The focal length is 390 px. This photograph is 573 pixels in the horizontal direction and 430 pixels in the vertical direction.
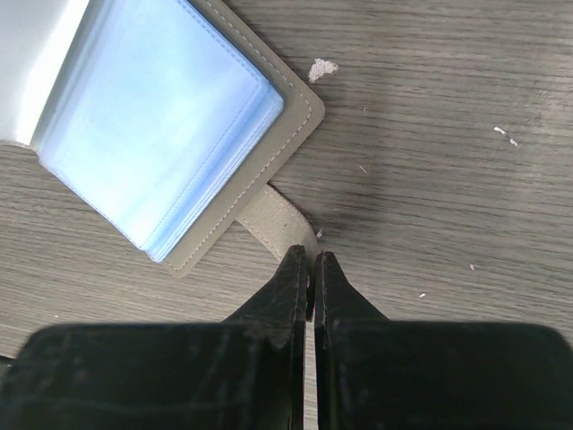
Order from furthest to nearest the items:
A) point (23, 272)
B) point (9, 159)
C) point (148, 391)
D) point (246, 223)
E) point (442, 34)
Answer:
point (23, 272) > point (9, 159) > point (246, 223) > point (442, 34) > point (148, 391)

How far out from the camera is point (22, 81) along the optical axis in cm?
15.5

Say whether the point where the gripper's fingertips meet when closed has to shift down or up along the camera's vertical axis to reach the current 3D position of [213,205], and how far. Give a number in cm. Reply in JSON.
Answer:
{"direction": "up", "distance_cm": 2.1}

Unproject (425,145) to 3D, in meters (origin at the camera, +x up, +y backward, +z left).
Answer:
(0.024, -0.130, -0.048)

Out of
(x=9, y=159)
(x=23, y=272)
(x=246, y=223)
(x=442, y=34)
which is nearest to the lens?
(x=442, y=34)

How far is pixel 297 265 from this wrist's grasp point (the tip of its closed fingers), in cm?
2.5

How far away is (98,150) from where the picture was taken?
0.519 ft

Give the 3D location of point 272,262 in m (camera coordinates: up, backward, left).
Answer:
(-0.021, -0.171, 0.006)

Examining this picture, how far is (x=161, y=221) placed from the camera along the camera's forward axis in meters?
0.160

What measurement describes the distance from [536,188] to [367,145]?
60 millimetres

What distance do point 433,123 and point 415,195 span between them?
0.089ft

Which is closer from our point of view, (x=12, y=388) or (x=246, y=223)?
(x=12, y=388)

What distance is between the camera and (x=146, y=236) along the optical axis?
16.5 centimetres

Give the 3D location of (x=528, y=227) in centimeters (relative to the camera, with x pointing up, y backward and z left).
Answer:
(-0.5, -13.1, -8.7)

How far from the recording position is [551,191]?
4.87 inches

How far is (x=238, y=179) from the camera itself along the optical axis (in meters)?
0.149

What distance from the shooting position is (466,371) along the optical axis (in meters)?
0.031

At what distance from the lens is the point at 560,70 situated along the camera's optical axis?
0.109 metres

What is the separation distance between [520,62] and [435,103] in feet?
0.089

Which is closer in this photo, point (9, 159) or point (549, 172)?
point (549, 172)

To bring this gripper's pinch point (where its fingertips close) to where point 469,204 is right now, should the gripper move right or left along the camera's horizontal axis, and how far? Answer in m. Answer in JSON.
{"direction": "right", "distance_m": 0.056}

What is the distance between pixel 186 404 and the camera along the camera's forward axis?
0.031 meters

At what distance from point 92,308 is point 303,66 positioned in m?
0.174

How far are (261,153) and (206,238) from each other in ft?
0.157

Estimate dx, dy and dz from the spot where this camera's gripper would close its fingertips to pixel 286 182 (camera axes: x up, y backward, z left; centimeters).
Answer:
(3.0, -0.3, 1.0)

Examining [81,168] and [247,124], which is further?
[81,168]

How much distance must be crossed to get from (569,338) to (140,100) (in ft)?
0.619
